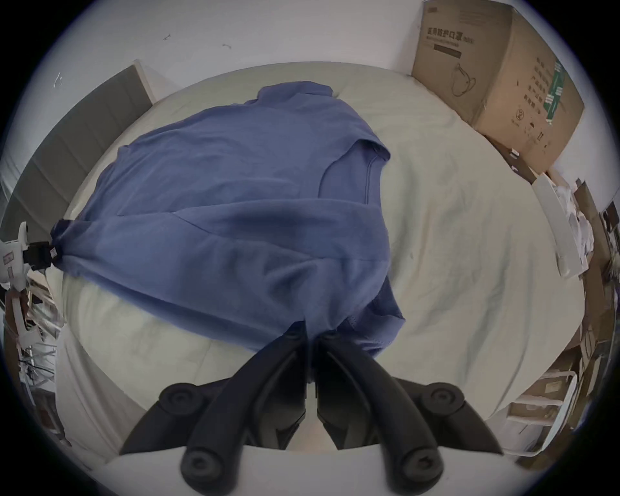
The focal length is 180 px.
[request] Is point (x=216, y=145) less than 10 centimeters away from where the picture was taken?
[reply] No
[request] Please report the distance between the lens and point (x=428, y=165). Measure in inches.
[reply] Maybe 7.9 inches.
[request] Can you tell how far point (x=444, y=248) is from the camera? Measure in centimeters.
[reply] Maybe 15.1 centimeters.
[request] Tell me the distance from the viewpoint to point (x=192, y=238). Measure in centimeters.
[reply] Maybe 15.1 centimeters.
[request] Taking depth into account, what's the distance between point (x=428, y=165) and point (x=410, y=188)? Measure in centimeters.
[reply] roughly 7.1 centimeters
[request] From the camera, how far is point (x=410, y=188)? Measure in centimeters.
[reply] Point (x=410, y=188) sits about 18.1 centimeters away.
